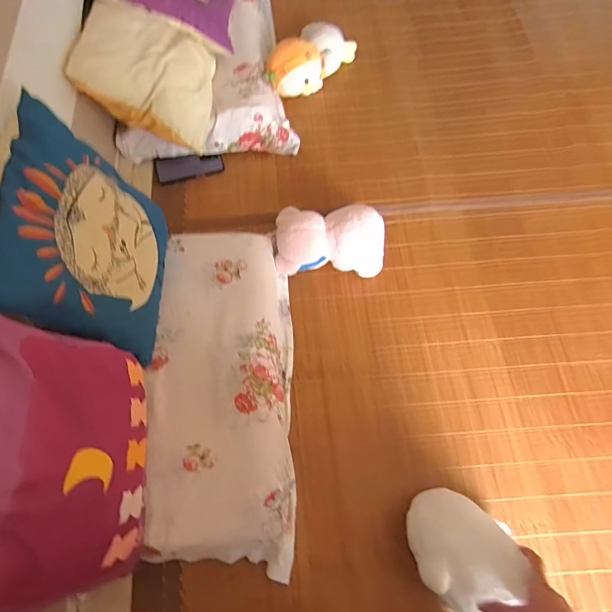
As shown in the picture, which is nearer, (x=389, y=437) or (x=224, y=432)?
(x=224, y=432)

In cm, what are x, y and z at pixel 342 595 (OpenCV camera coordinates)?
(5.8, 48.3, 70.7)

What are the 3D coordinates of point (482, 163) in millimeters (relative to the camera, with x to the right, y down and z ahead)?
(424, -347, 1084)

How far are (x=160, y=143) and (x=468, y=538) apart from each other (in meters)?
1.006

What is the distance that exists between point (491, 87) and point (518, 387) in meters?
0.804

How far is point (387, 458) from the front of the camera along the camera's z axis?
2.615 feet

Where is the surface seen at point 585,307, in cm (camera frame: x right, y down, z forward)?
(56.0, 0.3, 91.2)

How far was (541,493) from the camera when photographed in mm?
793

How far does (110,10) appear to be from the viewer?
88.1 cm

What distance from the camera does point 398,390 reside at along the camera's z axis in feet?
2.800

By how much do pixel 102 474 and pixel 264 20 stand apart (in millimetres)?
1270

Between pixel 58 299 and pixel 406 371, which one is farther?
pixel 406 371

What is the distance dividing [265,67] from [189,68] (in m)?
0.222

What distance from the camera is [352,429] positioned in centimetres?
81.0

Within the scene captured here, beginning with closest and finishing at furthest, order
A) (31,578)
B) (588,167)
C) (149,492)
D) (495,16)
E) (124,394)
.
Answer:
(31,578) < (124,394) < (149,492) < (588,167) < (495,16)

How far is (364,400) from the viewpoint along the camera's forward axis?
0.842 meters

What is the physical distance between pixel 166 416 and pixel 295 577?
0.351m

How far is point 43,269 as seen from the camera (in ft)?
1.722

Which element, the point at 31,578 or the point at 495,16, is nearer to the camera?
the point at 31,578

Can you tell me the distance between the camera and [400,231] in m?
0.997

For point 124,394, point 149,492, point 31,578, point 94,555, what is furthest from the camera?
point 149,492

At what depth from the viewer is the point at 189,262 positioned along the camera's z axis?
845 millimetres

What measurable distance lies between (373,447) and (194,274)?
48.0 cm
